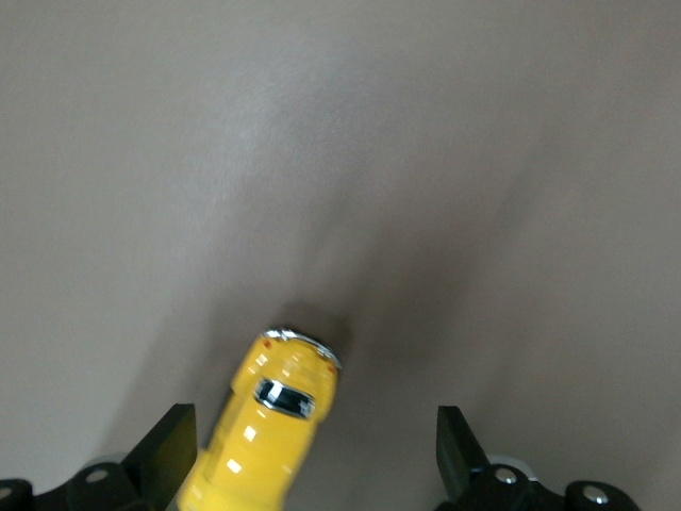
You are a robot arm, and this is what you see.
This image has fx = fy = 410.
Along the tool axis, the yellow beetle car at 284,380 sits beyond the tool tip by 0.8 cm.
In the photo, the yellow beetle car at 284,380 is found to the left of the gripper.
